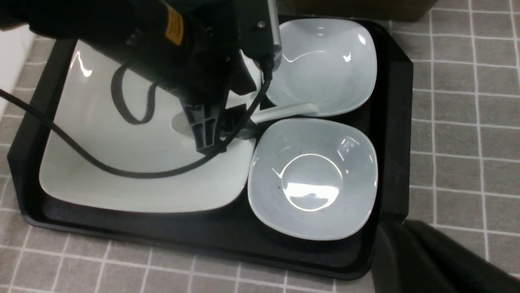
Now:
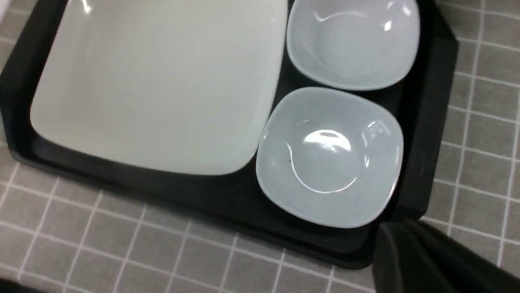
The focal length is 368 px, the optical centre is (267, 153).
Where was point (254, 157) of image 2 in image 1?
[245, 187]
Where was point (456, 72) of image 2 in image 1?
[415, 89]
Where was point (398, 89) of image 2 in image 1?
[367, 112]
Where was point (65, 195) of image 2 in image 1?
[76, 252]
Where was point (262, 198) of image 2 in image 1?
[259, 225]
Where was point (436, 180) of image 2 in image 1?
[413, 186]
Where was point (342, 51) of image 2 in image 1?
[312, 86]
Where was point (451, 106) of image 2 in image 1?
[415, 119]
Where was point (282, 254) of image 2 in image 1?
[285, 277]
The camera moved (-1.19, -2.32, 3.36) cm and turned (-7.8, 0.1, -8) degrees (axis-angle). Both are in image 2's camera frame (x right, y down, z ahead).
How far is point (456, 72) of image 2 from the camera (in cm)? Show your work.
Same point in image 1: (415, 89)
Lens distortion: small
Without the rotation = (415, 89) rotated by (7.8, -0.1, 8) degrees = (430, 58)
Disparity in x = 430 - 456 = -26 px
Pixels from centre = 430 - 267 = 163 px
Depth = (focal length · move right - pixels from centre · move ahead) / disparity = (368 · (-1.19) - 163 · 3.36) / (-26) = (-437.92 - 547.68) / (-26) = -985.6 / (-26) = 37.9 cm
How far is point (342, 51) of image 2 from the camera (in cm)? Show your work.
Same point in image 1: (312, 86)
Lens distortion: small
Without the rotation = (312, 86) rotated by (7.8, -0.1, 8) degrees = (326, 40)
Disparity in x = 326 - 342 = -16 px
Pixels from centre = 326 - 267 = 59 px
Depth = (focal length · move right - pixels from centre · move ahead) / disparity = (368 · (-1.19) - 59 · 3.36) / (-16) = (-437.92 - 198.24) / (-16) = -636.16 / (-16) = 39.8 cm
